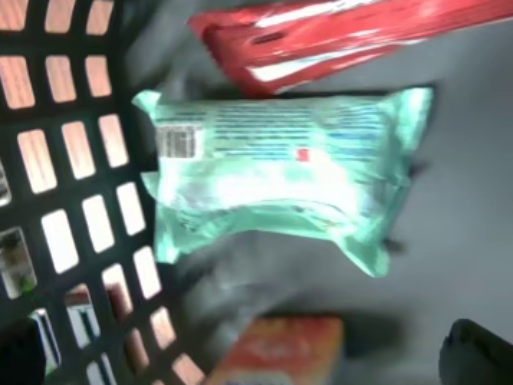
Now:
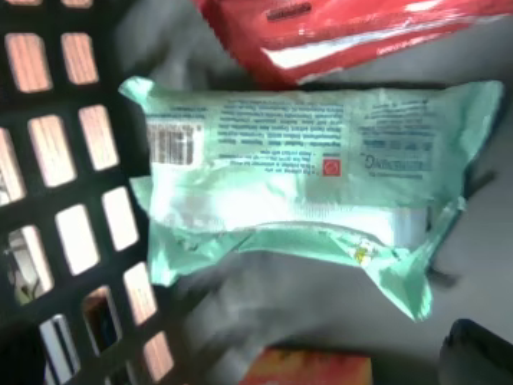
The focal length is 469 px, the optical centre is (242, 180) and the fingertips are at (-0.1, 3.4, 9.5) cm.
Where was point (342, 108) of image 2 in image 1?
[310, 110]
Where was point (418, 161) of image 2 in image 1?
[369, 148]
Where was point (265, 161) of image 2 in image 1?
[252, 152]
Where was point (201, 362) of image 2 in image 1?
[198, 334]
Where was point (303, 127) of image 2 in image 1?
[281, 125]
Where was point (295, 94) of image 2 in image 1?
[273, 100]
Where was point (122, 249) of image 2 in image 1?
[133, 234]
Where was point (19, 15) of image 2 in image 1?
[52, 40]
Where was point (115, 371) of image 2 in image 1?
[127, 337]
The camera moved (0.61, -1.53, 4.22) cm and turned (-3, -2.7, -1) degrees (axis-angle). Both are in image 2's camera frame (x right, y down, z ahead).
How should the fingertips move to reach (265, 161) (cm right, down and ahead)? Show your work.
In image 1: (252, 152)
Lens distortion: small
With the camera's turn undone = (252, 152) rotated by (3, 2.7, 1) degrees = (275, 128)
Disparity in y = 128 - 161 = -33 px
Pixels from centre = 128 - 180 = -52 px
Depth = (focal length * move down - pixels from centre * move ahead) / disparity = (469 * (-1.53) - (-52) * 4.22) / (-33) = (-717.57 - (-219.44)) / (-33) = -498.13 / (-33) = 15.1 cm
Right of the camera = (x - centre x) * depth / focal length = (265 - 242) * 15.1 / 469 = 0.7 cm
Down from the camera = (y - centre y) * depth / focal length = (161 - 180) * 15.1 / 469 = -0.6 cm
From the fingertips = (right, down, depth) - fingertips = (0.7, -0.6, 15.1) - (-0.1, 3.4, 9.5) = (0.8, -4.0, 5.6) cm
Between the fingers? no
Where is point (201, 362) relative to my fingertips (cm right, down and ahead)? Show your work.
In image 1: (198, 334)
Lens distortion: small
With the camera's turn undone = (198, 334) rotated by (3, 2.7, 1) degrees = (218, 306)
Disparity in y = 306 - 362 = -56 px
Pixels from centre = 306 - 180 = 126 px
Depth = (focal length * move down - pixels from centre * move ahead) / disparity = (469 * (-1.53) - 126 * 4.22) / (-56) = (-717.57 - 531.72) / (-56) = -1249.29 / (-56) = 22.3 cm
Right of the camera = (x - centre x) * depth / focal length = (201 - 242) * 22.3 / 469 = -1.9 cm
Down from the camera = (y - centre y) * depth / focal length = (362 - 180) * 22.3 / 469 = 8.7 cm
From the fingertips = (right, down, depth) - fingertips = (-1.9, 8.7, 22.3) - (-0.1, 3.4, 9.5) = (-1.8, 5.3, 12.8) cm
Between the fingers? no
